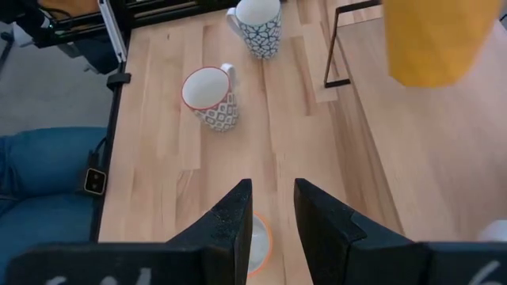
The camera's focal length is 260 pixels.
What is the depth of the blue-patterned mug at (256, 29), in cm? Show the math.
Real size: about 10.1 cm
Edge pixels: (231, 29), (280, 29)
Size in pixels = 280 - 231 = 49 px
Depth = focal length * real size / size in pixels = 260 * 10.1 / 49 = 53.6 cm
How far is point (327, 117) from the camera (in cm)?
48.2
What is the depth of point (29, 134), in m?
0.706
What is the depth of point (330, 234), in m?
0.069
